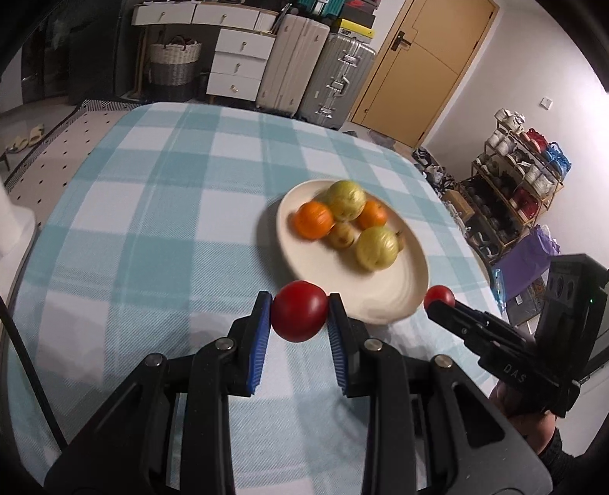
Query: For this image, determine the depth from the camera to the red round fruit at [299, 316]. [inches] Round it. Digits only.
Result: 4
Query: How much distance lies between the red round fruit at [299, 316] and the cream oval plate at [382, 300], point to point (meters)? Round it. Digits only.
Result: 0.19
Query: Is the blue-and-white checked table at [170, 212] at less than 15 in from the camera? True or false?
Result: true
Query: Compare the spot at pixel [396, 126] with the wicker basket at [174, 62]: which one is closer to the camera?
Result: wicker basket at [174, 62]
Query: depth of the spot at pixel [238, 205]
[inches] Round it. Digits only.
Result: 11
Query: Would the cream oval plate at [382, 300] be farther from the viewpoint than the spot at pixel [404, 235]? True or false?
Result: false
